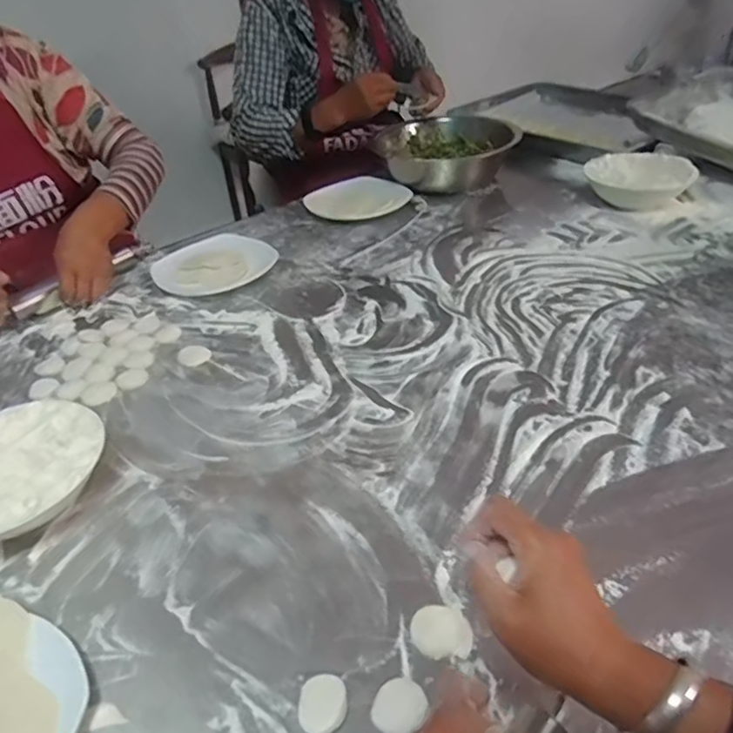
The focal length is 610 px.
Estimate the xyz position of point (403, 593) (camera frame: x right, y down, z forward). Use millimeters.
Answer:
(29, 181, 483)

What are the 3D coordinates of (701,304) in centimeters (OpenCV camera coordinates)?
(43.8, -8.1, 79.3)

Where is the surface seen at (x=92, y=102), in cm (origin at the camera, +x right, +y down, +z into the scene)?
(-47.7, -46.1, 105.7)

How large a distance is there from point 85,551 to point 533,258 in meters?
0.720

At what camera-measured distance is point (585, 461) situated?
0.582m

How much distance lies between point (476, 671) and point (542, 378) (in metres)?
0.350

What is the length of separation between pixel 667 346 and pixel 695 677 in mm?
476

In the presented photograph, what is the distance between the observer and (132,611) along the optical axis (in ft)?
1.612

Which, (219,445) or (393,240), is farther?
(393,240)

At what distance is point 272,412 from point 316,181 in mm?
879

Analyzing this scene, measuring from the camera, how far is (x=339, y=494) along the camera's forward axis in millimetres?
571

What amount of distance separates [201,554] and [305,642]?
0.128 meters

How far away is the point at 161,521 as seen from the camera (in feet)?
1.854

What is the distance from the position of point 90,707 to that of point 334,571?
198 millimetres

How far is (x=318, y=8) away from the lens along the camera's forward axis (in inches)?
50.62

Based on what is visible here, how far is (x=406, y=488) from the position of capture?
57.0cm

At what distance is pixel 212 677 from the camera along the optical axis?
1.442ft

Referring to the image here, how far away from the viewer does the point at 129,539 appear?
0.550m

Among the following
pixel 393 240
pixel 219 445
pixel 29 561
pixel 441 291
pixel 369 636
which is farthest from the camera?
pixel 393 240

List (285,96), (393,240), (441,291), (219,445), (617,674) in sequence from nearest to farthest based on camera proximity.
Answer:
1. (617,674)
2. (219,445)
3. (441,291)
4. (393,240)
5. (285,96)

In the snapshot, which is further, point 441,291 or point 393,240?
point 393,240

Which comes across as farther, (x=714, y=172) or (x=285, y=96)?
(x=285, y=96)

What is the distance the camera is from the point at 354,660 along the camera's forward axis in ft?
1.450
